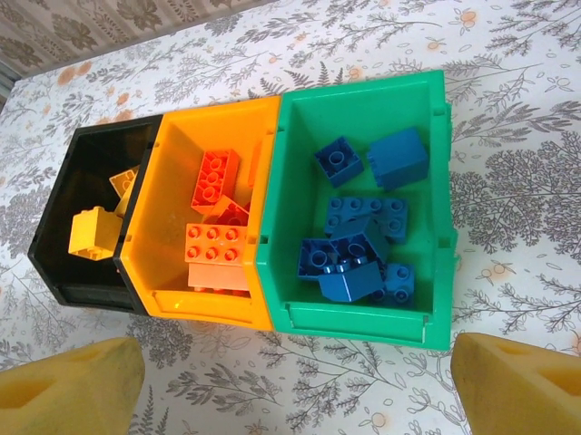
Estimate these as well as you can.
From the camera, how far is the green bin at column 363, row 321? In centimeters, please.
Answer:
23.4cm from the camera.
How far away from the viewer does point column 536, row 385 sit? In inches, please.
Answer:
Approximately 2.5in.
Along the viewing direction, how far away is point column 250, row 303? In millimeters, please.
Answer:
Roughly 263mm.
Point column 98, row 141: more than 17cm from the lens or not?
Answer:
yes
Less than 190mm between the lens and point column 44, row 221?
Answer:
no
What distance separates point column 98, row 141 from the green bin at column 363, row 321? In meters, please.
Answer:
It comes to 0.326m.
